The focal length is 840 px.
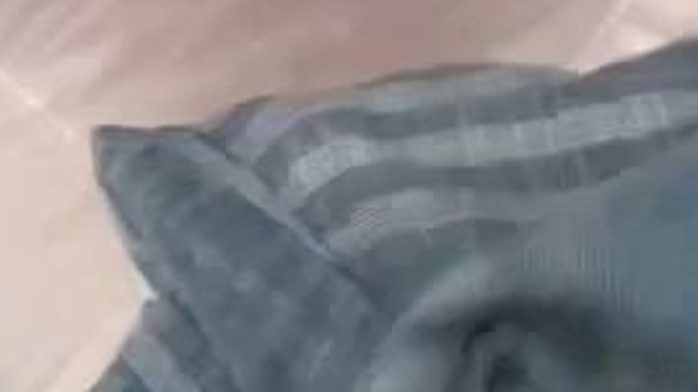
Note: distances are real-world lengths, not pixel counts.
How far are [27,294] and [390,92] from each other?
117 mm

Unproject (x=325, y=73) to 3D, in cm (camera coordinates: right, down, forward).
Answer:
(-0.7, -3.3, 23.8)

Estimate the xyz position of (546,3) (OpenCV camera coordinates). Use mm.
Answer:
(50, -49, 232)

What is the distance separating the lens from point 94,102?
251 mm

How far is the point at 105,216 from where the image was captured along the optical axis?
0.783 ft

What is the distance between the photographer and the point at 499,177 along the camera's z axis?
0.21m

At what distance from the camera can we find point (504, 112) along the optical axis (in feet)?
0.72

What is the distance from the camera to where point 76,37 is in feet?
0.85

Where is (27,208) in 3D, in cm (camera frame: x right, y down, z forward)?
(-9.6, 0.4, 24.3)

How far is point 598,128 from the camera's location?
0.21 meters

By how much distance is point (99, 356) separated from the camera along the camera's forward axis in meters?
0.22

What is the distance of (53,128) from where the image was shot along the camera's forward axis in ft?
0.82

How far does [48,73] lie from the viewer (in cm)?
25.7
